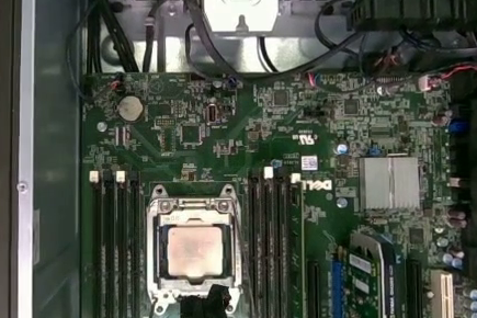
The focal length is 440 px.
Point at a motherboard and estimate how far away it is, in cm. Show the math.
Pixel: (294, 193)
Endpoints: (80, 231), (458, 236)
Size in the image = √((458 − 80)² + (236 − 231)²) = 378 px
Physical size ≈ 31.0 cm
Distance = focal length × physical size ÷ size in the image = 440 × 31.0 ÷ 378 = 36.1 cm
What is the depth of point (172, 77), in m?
0.360
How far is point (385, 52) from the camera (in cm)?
35.6
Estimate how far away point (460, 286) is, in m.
0.348
